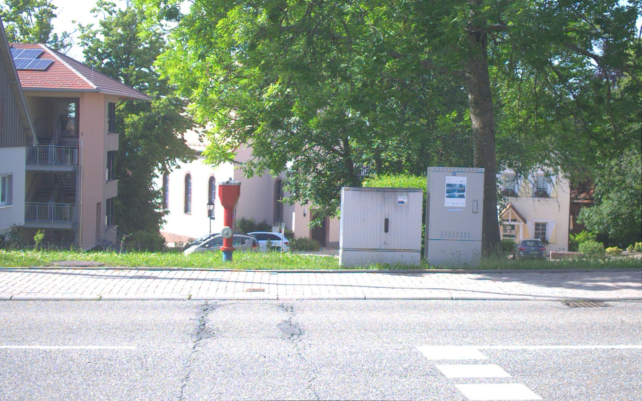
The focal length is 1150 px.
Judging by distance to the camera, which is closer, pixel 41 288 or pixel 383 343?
pixel 383 343

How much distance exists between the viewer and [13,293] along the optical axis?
13418 mm

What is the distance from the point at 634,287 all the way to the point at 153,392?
8254 mm

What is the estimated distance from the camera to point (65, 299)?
1307cm

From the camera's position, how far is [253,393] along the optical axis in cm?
805

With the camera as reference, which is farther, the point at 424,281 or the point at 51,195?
the point at 51,195

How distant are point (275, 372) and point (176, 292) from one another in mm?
4947

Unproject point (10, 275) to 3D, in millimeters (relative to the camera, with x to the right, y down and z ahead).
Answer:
(-3997, 1016, 14872)

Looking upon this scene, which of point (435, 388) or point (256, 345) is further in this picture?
point (256, 345)

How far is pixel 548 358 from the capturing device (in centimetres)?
952

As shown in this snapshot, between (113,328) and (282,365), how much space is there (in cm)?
255

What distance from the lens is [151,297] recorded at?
519 inches

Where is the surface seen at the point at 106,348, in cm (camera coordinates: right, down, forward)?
(-182, 130, 982)

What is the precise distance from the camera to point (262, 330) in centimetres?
1088

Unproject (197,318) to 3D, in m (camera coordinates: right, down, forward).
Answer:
(-1.22, 1.23, 11.55)

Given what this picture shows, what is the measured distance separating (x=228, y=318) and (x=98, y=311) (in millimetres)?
1497

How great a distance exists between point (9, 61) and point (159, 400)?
130 ft

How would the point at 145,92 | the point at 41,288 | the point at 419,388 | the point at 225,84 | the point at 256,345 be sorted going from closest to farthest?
the point at 419,388 → the point at 256,345 → the point at 41,288 → the point at 225,84 → the point at 145,92

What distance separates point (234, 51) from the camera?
17.3m

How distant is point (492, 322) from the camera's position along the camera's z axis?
11.6m

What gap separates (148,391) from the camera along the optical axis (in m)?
8.02

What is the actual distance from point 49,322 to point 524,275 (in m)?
6.88

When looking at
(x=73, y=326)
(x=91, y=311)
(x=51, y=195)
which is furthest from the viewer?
(x=51, y=195)
